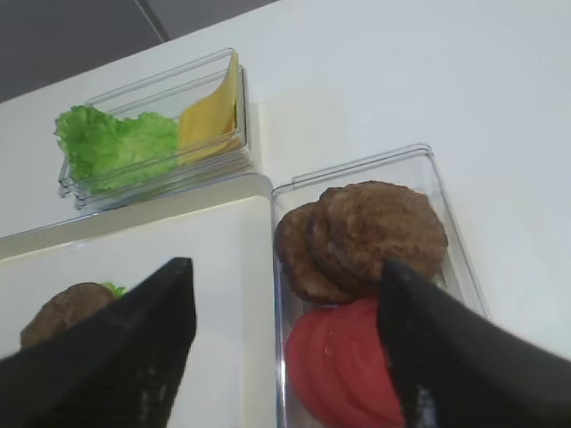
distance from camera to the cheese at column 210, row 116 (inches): 18.4
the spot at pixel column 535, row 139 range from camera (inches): 14.6
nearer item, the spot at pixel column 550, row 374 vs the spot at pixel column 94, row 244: spot at pixel column 550, row 374
